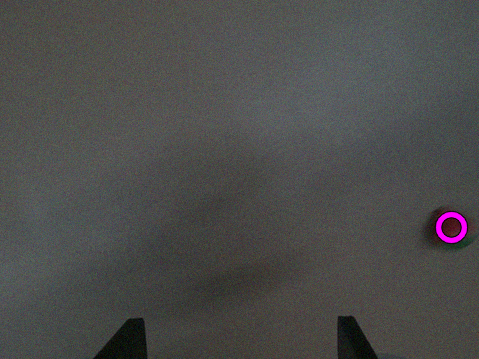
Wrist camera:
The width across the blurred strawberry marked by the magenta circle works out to 4.8 cm.
